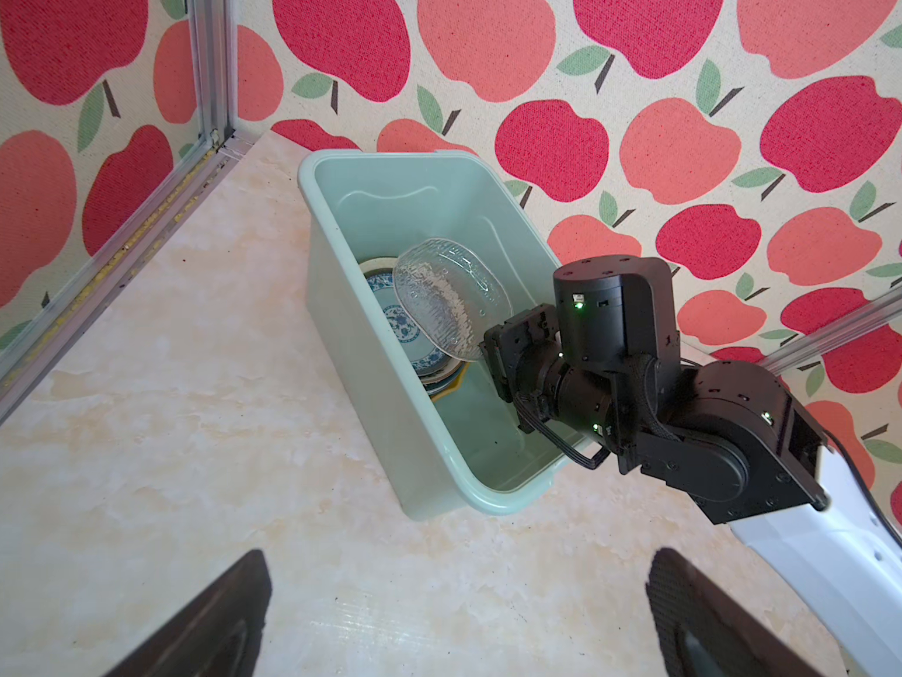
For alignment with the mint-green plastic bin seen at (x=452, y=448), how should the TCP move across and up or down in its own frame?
left: 4 millimetres and down: 107 millimetres
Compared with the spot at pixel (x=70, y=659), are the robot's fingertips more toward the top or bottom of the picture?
top
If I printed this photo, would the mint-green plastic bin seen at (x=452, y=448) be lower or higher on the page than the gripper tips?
higher
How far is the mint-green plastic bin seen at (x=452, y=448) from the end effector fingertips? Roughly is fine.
approx 196 millimetres
